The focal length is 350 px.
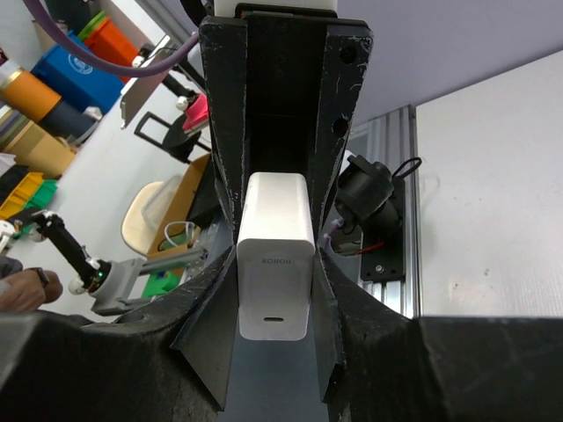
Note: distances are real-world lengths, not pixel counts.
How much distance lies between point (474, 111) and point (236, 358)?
620mm

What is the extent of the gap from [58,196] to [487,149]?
2.098 m

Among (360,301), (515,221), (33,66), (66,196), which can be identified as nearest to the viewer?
(360,301)

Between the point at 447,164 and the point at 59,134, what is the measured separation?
2396 millimetres

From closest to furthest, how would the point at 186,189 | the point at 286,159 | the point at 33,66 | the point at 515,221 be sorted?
the point at 286,159 < the point at 515,221 < the point at 186,189 < the point at 33,66

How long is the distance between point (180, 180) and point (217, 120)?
1.339 metres

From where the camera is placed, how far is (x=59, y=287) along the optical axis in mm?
1060

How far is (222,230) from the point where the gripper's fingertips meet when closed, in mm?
724

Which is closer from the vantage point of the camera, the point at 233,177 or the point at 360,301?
the point at 360,301

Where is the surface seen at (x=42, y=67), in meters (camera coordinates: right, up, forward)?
(-1.531, 0.884, 2.126)

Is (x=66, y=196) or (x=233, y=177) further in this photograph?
(x=66, y=196)

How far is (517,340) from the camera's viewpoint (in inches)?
1.25

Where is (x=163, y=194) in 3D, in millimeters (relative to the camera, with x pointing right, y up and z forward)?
(-507, 59, 1393)

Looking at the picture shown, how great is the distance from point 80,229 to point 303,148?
1.937m

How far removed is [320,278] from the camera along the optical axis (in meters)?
0.104

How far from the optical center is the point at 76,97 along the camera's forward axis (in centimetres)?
229.6

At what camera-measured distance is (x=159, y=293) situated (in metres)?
0.898

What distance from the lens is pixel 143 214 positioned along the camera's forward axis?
1342 millimetres

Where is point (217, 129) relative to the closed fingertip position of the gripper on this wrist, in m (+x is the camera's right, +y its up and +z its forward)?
(-0.028, 0.056, 0.014)

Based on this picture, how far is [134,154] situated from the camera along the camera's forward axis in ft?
7.081

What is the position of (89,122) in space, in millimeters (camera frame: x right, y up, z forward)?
(-1331, 578, 2286)

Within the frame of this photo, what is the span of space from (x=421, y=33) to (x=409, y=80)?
9.4cm

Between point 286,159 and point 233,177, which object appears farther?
point 286,159

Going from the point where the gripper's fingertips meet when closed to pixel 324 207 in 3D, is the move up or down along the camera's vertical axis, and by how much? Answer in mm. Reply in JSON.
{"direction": "up", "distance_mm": 19}

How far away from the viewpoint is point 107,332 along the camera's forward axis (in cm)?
4.2

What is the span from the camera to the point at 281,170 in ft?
0.695

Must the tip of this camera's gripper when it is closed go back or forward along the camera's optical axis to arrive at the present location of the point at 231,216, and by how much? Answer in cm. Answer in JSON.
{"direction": "forward", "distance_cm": 2.1}
